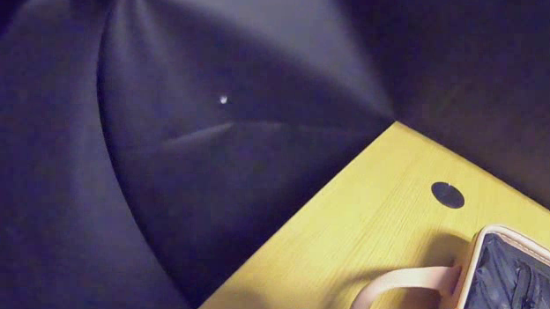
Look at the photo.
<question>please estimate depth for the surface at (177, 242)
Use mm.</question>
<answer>403 mm</answer>
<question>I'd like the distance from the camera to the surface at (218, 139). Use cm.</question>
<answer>47.9 cm</answer>
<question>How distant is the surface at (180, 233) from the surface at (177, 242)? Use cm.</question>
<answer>1.6 cm</answer>
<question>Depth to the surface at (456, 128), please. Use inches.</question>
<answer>14.6 in</answer>
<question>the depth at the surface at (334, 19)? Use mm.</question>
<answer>369 mm</answer>
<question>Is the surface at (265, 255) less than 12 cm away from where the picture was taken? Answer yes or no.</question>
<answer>no</answer>
